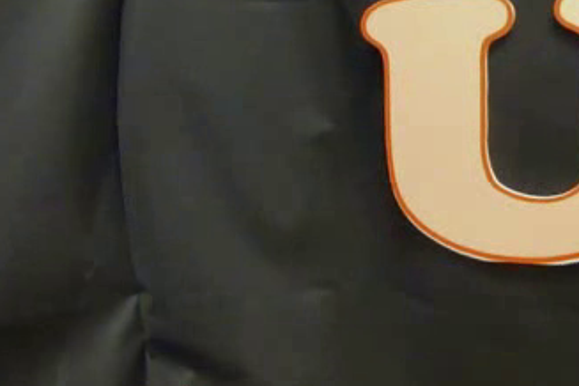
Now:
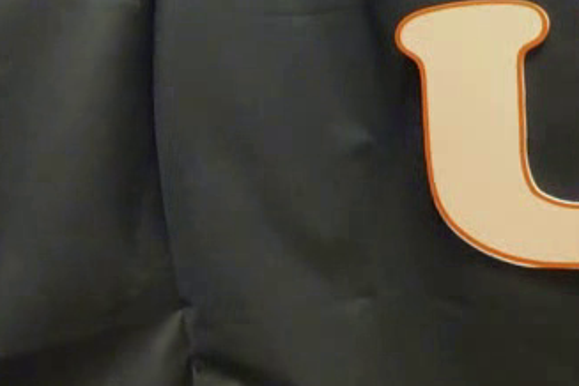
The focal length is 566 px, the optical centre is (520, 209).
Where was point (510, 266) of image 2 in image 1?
[468, 259]
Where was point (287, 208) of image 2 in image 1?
[247, 195]
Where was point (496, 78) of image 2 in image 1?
[459, 68]
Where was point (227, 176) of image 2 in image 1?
[188, 162]
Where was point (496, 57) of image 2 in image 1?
[460, 47]
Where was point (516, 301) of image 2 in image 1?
[474, 296]
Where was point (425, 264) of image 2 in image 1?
[383, 255]
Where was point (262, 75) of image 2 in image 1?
[228, 61]
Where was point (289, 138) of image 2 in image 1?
[252, 126]
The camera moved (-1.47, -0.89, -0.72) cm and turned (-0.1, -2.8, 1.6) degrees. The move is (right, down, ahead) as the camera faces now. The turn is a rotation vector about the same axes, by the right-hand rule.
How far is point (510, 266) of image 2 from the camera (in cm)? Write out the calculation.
Same point in image 1: (468, 259)
Lens distortion: too large to triangulate
Depth ≈ 60.5 cm
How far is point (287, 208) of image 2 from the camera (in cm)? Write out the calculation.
Same point in image 1: (247, 195)
Lens distortion: too large to triangulate
Depth ≈ 62.7 cm
